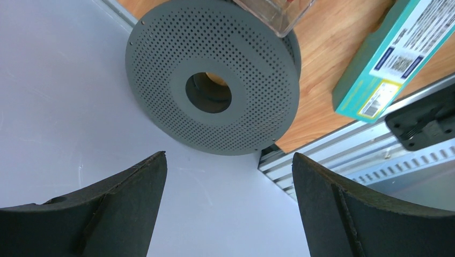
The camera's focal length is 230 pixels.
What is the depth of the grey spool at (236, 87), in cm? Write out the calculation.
Actual size ≈ 19.1 cm
Edges: (130, 35), (294, 116)
Apparent size = sqrt((294 - 130)^2 + (116 - 35)^2) = 183 px
Distance from the camera = focal length * actual size / apparent size = 230 * 19.1 / 183 = 24.0 cm
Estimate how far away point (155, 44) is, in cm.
23.4
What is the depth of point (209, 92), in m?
0.31
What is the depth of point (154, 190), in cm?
12.4
